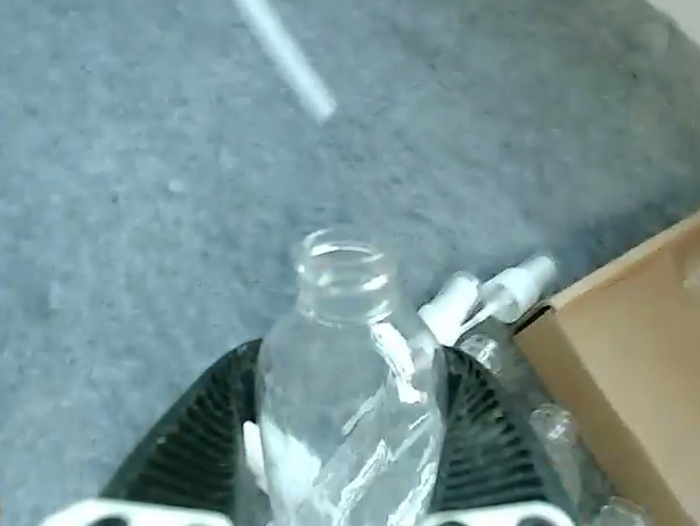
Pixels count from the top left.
Which is closest to the camera between the surface at x=583, y=253 and the uncapped bottle at x=347, y=385? Reply in plain English.
In the comparison between the surface at x=583, y=253 and the uncapped bottle at x=347, y=385, the closer to the camera is the uncapped bottle at x=347, y=385.
Work out how far the surface at x=376, y=161 is from the camera's viewpoint. Reply in plain English.
The surface at x=376, y=161 appears at a camera distance of 0.289 metres.
Let me know the depth of the surface at x=587, y=516. Reply in plain English.
The camera sees the surface at x=587, y=516 at a depth of 0.219 metres.
Not the pixel distance, the real one: how far is the surface at x=669, y=195 from the uncapped bottle at x=347, y=385? Reply in plain English.
The 3D distance between the surface at x=669, y=195 and the uncapped bottle at x=347, y=385 comes to 0.282 metres.
The surface at x=265, y=294 closer than 0.35 metres to the lens?
Yes.
Between the surface at x=583, y=253 and the surface at x=678, y=361, how far is it? Reply in plain English.
The real-world distance between the surface at x=678, y=361 and the surface at x=583, y=253 is approximately 0.071 metres.
What's the camera's distance to the surface at x=669, y=195? Reply in plain English.
The z-distance from the camera to the surface at x=669, y=195 is 0.307 metres.
